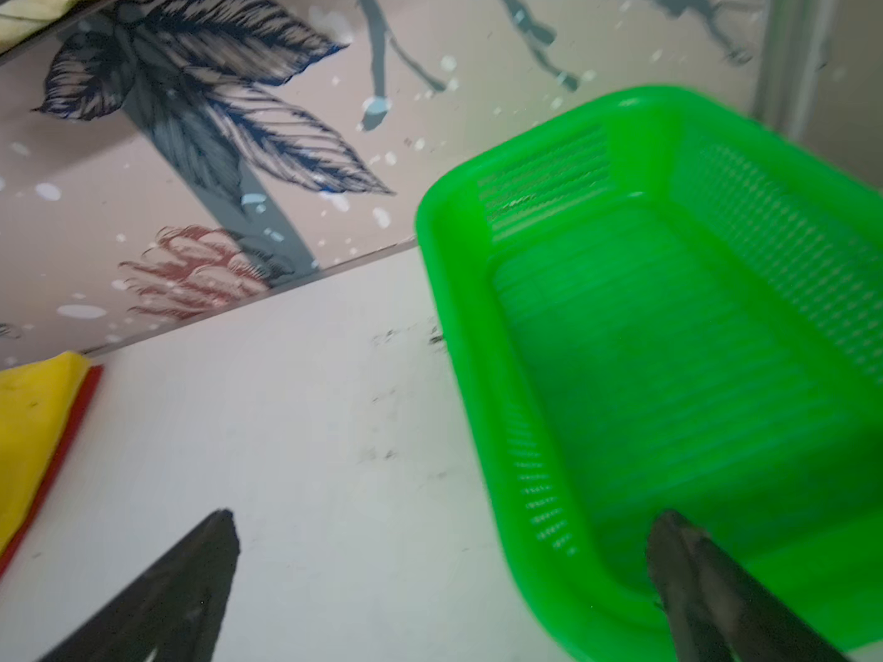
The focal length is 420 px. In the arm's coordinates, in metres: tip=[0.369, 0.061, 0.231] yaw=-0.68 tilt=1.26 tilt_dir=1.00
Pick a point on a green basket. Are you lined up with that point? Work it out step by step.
Green basket: at (451, 310)
Going straight down, the gripper lands at: (536, 625)
Error right in the image ≈ -0.033 m
Error up in the image ≈ 0.174 m
Image right, in the arm's axes = (cos(yaw), sin(yaw)) = (cos(-0.68), sin(-0.68)) = (0.778, -0.629)
Image up, in the arm's axes = (-sin(yaw), cos(yaw)) = (0.629, 0.778)
Move = error right × image right + error up × image up = -0.033 × (0.778, -0.629) + 0.174 × (0.629, 0.778) = (0.084, 0.156) m
New position = tip + move = (0.369, 0.061) + (0.084, 0.156) = (0.453, 0.217) m
Length of the move = √(0.084² + 0.156²) = 0.177 m
Lined up (within 0.02 m)? 0.177 ≥ 0.02, so no
